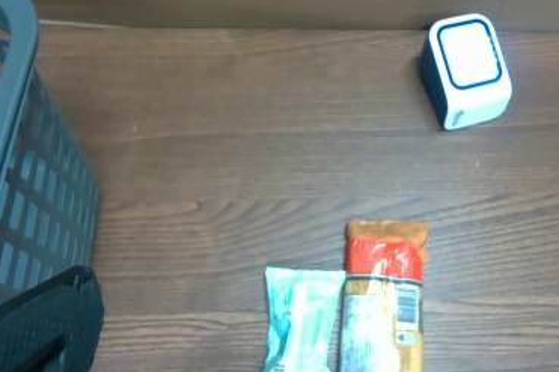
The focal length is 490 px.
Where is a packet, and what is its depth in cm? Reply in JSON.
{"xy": [383, 326], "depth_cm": 50.1}
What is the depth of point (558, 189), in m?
0.62
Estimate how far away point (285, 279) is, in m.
0.53
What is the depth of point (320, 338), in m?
0.50
